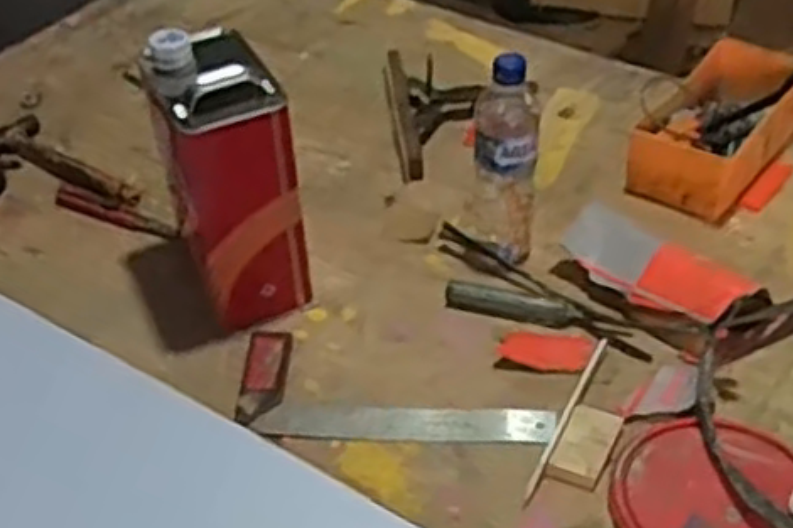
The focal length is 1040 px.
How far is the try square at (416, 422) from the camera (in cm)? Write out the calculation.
Opposite edges: (247, 349), (552, 439)
Physical size ≈ 30.9 cm
Size in pixels = √((552 − 247)² + (439 − 349)²) = 318 px
Depth = focal length × physical size ÷ size in pixels = 1040 × 30.9 ÷ 318 = 101.1 cm
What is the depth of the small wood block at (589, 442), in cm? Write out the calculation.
Opposite edges: (600, 409), (569, 483)
Physical size ≈ 7.2 cm
Size in pixels = √((600 − 569)² + (483 − 409)²) = 80 px
Depth = focal length × physical size ÷ size in pixels = 1040 × 7.2 ÷ 80 = 93.6 cm
